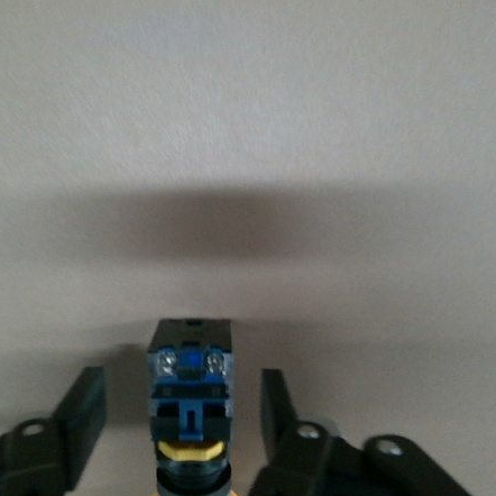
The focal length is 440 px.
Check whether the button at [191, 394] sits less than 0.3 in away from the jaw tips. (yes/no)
No.
